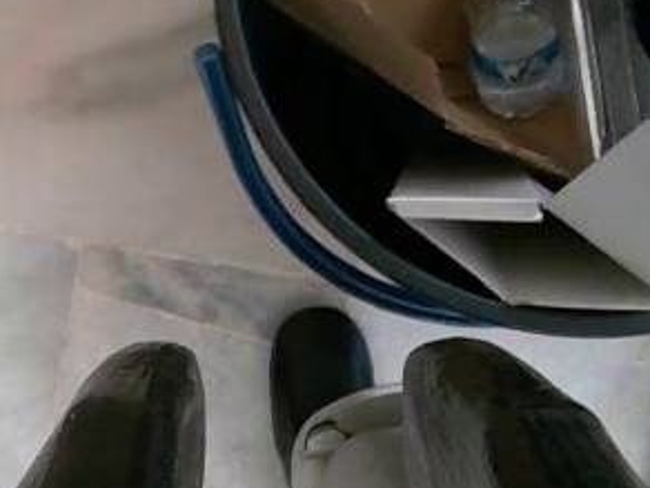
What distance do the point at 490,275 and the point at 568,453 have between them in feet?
0.98

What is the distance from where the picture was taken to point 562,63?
571 mm

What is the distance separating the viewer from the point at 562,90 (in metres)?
0.58

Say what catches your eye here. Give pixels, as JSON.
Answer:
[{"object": "small clear plastic bottle", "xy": [508, 18]}]

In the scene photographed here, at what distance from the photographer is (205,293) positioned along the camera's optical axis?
64.5 cm

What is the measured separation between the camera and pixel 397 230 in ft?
1.30

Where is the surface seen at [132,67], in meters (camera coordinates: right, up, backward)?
(-0.139, 0.127, -0.650)

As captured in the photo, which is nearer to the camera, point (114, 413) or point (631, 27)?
point (114, 413)

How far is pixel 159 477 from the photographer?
0.07 meters

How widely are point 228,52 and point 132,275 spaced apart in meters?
0.32

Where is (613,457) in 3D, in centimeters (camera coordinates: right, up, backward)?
(2.3, -1.7, -7.4)

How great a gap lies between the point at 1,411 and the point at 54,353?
2.33 inches

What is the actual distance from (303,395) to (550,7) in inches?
10.87

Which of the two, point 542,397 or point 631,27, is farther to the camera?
point 631,27

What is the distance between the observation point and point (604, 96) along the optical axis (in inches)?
20.98

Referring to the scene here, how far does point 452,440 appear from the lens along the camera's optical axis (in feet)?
0.28

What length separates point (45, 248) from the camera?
646mm

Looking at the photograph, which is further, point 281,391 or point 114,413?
point 281,391
